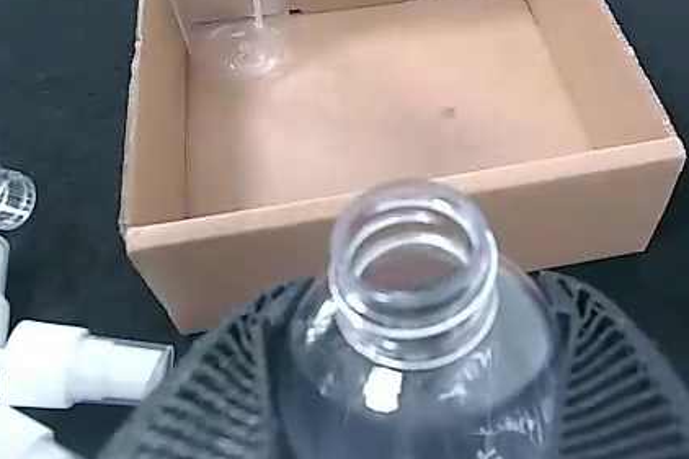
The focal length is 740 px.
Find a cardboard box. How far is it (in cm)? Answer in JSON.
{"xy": [466, 61], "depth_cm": 28.4}
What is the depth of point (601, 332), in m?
0.106
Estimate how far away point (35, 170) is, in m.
0.255
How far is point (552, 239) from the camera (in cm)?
21.9
